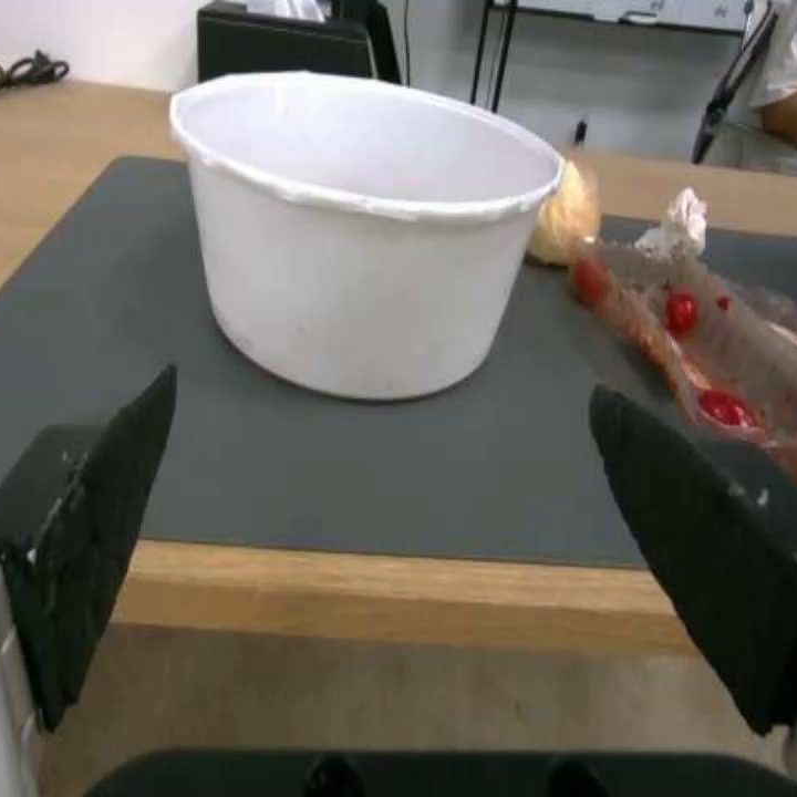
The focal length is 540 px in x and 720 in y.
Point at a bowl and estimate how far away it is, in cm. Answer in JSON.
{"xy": [362, 245], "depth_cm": 25.7}
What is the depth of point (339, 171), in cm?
43.4
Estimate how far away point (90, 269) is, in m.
0.38
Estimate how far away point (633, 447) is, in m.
0.11
